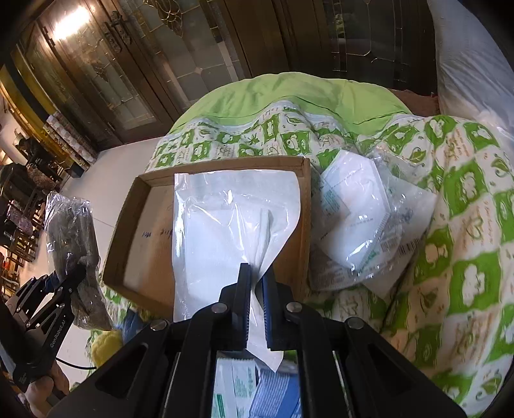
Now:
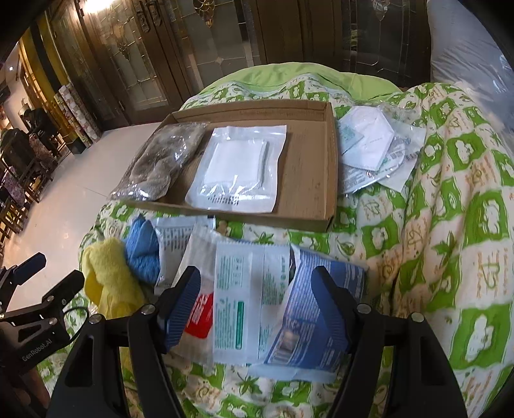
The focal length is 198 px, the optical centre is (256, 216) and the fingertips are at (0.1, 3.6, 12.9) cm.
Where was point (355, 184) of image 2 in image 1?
[332, 283]
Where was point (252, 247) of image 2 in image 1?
[222, 361]
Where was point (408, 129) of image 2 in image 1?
[411, 194]
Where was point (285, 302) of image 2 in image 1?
[250, 401]
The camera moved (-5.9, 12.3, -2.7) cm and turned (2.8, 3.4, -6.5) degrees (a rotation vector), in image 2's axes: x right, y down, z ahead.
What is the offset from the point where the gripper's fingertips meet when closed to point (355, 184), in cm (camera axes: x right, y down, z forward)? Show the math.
Match in image 1: (332, 283)
Lens distortion: too large to triangulate
Estimated depth ≈ 21.2 cm
Right of the camera ≈ 11.8 cm
Down from the camera ≈ -3.8 cm
Offset = (right, down, depth) − fingertips = (11.8, -3.8, 21.2) − (0.1, 3.6, 12.9) = (11.7, -7.4, 8.3) cm
Between the fingers? no
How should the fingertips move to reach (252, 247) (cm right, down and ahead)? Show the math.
Match in image 1: (222, 361)
Lens distortion: too large to triangulate
Estimated depth ≈ 17.7 cm
Right of the camera = (x − centre x) × depth ÷ focal length = (252 − 256) × 17.7 ÷ 198 = -0.4 cm
Down from the camera = (y − centre y) × depth ÷ focal length = (247 − 216) × 17.7 ÷ 198 = 2.8 cm
Offset = (right, down, depth) − fingertips = (-0.4, 2.8, 17.7) − (0.1, 3.6, 12.9) = (-0.5, -0.8, 4.8) cm
Between the fingers? no
